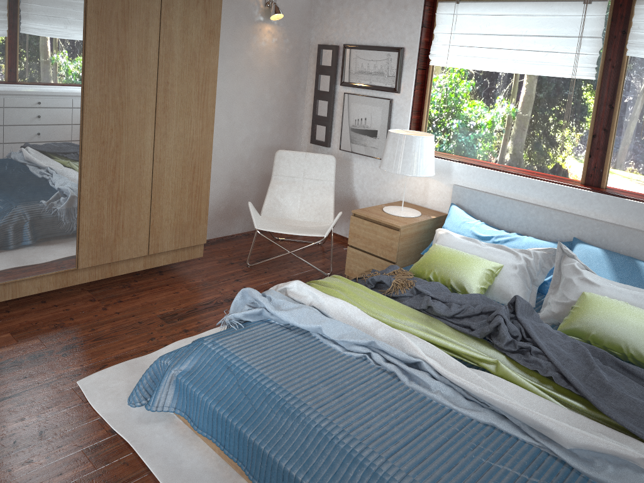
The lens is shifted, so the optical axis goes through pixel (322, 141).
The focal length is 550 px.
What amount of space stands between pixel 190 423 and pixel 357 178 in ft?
9.12

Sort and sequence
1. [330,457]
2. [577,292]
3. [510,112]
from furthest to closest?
[510,112]
[577,292]
[330,457]

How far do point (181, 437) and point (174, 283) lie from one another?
1.53 m

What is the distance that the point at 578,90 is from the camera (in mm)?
3565

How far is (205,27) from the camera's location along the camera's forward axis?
352 cm

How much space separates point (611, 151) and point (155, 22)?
2917 millimetres

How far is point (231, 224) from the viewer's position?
4.72 m

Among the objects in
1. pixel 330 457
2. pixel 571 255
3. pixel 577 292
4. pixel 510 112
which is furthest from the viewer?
pixel 510 112

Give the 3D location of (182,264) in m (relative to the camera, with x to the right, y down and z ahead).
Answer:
(-1.01, 0.89, 3.98)

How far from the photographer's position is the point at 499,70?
3.90 metres

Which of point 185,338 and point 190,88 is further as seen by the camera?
point 190,88

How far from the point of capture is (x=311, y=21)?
500 centimetres

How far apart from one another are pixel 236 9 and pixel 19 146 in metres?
2.07

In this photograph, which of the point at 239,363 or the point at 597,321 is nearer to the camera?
the point at 239,363

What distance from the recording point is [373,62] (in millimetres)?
4496

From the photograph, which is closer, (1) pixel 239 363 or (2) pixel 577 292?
(1) pixel 239 363

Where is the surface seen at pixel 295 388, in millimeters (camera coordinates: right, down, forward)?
(-99, 940, 2089)

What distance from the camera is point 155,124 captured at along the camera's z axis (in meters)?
3.37

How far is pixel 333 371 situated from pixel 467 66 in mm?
2576

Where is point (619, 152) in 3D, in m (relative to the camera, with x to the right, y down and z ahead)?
(1.85, 0.07, 3.41)

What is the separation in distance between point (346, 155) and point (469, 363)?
8.42ft

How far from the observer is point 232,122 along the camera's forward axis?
454 cm

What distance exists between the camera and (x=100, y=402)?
2345mm
